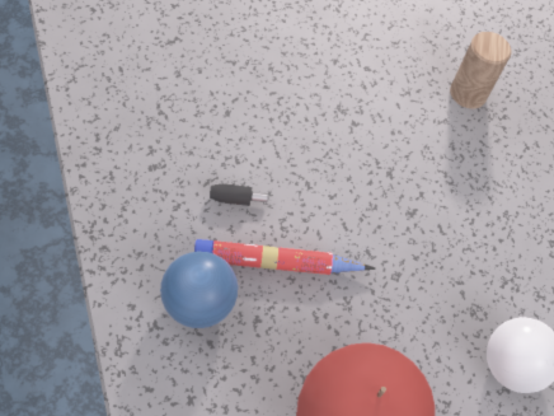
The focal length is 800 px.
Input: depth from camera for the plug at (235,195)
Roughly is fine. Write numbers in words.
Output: forty-nine centimetres
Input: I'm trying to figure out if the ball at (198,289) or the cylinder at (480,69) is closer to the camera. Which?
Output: the ball
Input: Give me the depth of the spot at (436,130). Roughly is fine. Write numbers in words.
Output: fifty-five centimetres
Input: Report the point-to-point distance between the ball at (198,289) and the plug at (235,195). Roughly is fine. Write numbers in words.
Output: eight centimetres
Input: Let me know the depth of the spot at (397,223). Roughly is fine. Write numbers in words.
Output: fifty-one centimetres
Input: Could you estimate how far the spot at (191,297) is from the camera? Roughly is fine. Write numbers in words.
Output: forty-three centimetres
